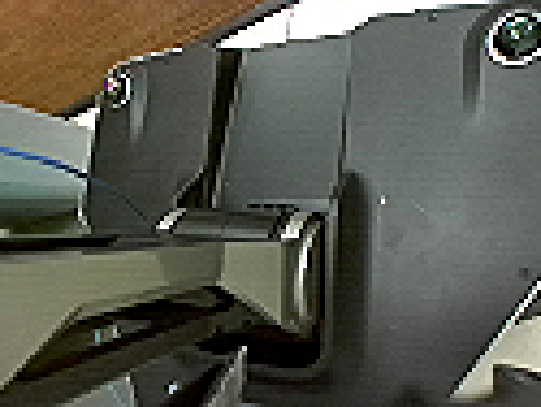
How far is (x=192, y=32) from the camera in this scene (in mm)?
913

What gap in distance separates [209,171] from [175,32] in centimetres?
55.1

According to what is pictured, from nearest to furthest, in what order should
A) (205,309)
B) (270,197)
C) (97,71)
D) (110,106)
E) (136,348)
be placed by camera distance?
1. (136,348)
2. (205,309)
3. (270,197)
4. (110,106)
5. (97,71)

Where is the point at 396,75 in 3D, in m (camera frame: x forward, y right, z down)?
(0.418, 0.138, -0.140)

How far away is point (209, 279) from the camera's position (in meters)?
0.283

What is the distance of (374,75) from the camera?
0.429m

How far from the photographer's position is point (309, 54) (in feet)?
1.727

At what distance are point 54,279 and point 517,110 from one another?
397 mm

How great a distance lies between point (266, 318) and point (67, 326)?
163 mm

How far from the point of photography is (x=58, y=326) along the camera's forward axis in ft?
0.613

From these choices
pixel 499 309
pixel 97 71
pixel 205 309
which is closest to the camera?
pixel 205 309

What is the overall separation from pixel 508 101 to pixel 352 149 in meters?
0.160

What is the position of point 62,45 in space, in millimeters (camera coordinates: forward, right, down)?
(1035, -519, -399)

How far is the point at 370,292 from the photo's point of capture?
38.4 cm

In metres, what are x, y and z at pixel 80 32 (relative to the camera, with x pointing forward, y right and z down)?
(0.996, -0.459, -0.417)

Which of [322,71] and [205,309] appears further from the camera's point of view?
[322,71]

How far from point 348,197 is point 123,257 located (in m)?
0.253

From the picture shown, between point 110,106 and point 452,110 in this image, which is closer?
point 452,110

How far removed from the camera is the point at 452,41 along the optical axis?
395 millimetres

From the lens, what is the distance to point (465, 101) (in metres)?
0.381

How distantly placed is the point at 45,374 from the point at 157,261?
7.4 centimetres

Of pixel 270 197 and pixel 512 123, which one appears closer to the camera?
pixel 512 123

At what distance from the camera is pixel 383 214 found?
1.300 feet
